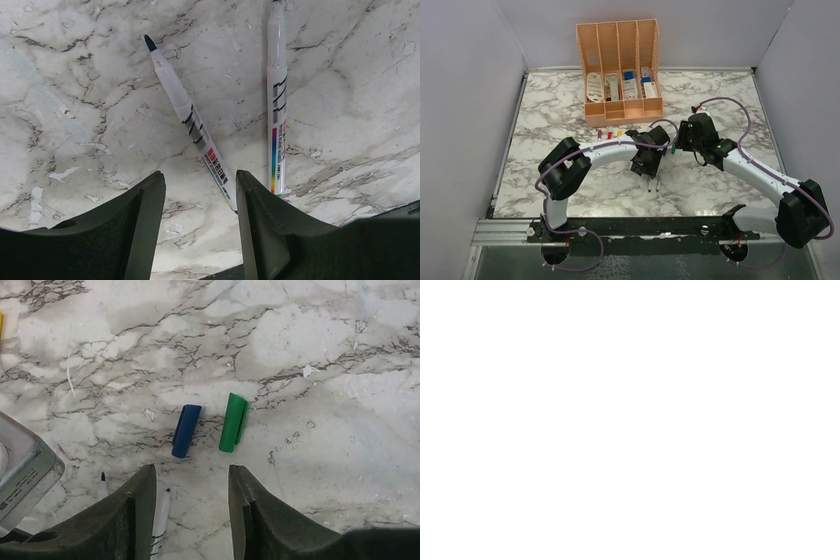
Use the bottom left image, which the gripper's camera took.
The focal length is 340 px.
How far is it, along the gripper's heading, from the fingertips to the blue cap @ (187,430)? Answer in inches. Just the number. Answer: 3.0
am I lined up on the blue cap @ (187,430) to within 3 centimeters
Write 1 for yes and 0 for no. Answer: 0
